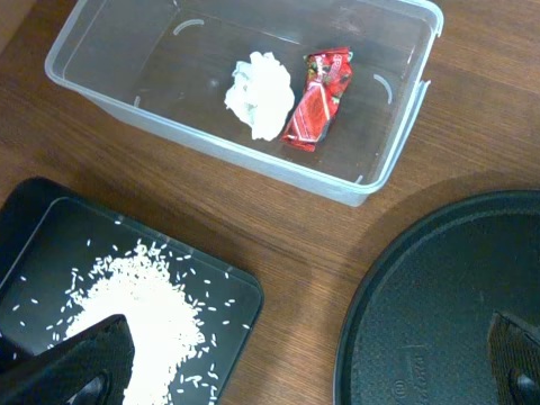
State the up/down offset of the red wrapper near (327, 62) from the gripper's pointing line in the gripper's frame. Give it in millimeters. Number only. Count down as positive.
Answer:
-36
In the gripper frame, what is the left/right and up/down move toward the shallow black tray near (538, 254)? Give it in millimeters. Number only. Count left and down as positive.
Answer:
-220, 127
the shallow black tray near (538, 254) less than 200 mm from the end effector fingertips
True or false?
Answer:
false
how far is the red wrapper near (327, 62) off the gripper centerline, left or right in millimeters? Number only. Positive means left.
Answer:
-17
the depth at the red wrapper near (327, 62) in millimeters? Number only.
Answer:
389
